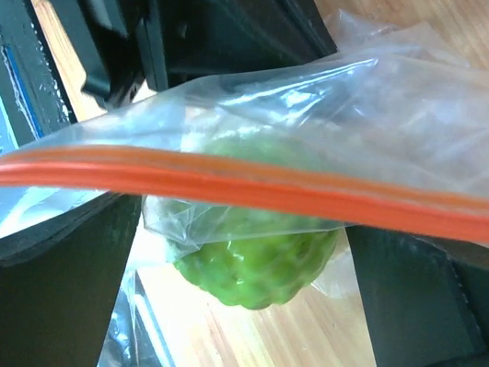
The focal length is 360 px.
In a straight line, how far is the red-orange zip strip at (x=250, y=188) from the fingertips? Reply in plain English.
Approximately 2.6 in.

